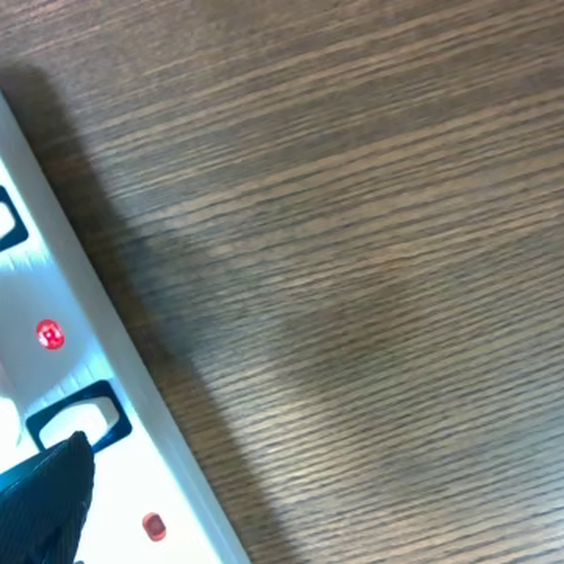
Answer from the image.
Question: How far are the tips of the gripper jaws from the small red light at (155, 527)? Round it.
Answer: 6 cm

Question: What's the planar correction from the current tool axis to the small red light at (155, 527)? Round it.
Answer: 5 cm to the left; 4 cm down

